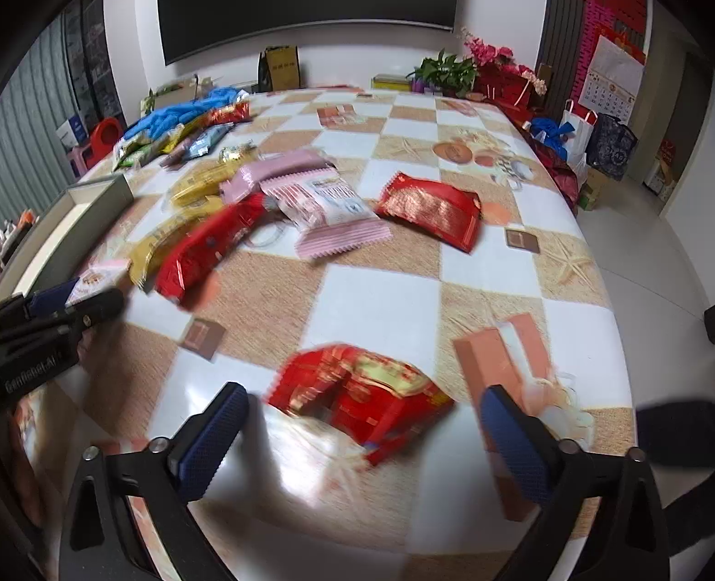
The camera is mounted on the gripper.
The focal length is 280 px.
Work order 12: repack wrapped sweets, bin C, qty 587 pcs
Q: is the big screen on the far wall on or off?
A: It looks switched off, with a dark screen.
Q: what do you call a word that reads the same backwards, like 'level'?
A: It's called a palindrome.
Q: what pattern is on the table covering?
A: brown and white checks with seashore prints
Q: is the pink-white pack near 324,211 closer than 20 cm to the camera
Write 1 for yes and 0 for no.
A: 1
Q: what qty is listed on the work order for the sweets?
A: 587 pcs
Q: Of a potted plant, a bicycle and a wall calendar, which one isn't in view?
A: bicycle
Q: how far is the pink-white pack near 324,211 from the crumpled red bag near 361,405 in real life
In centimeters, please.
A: 10.3
